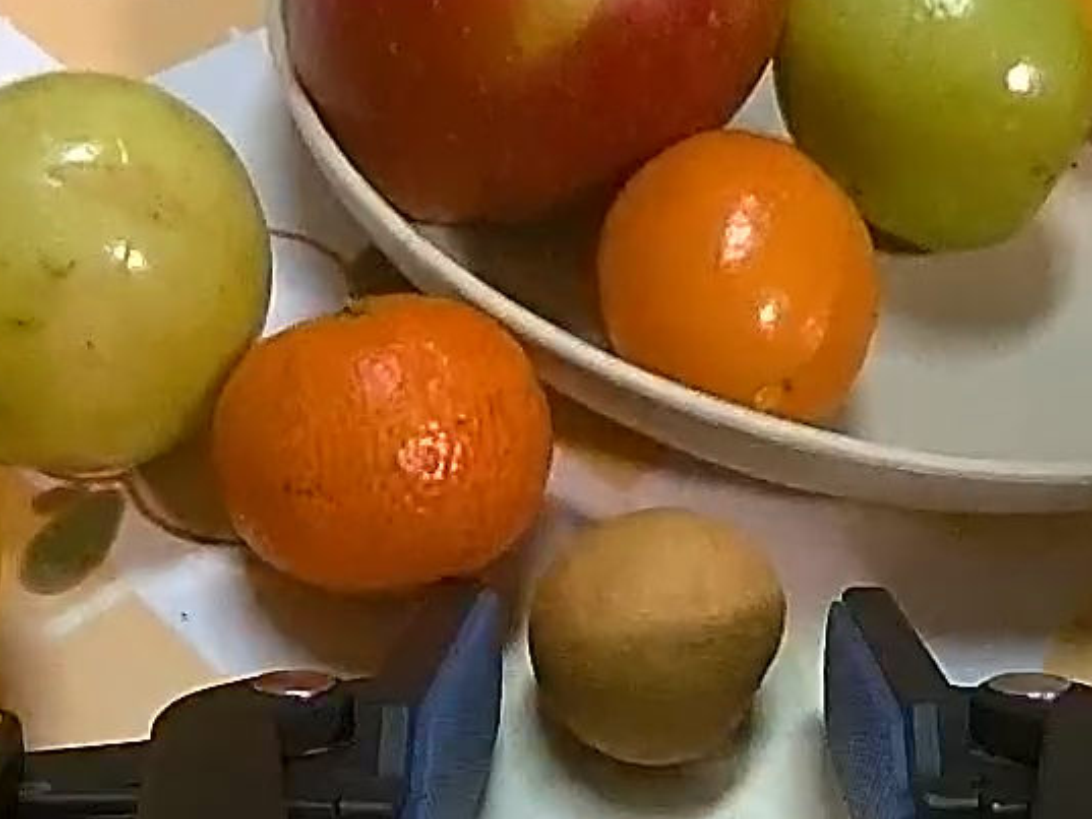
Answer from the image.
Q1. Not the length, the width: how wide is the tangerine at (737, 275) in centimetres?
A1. It's about 4 cm across.

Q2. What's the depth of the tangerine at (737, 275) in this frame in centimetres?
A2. 18 cm from the camera.

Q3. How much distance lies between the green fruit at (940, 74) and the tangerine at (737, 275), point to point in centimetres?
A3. Around 5 cm, point to point.

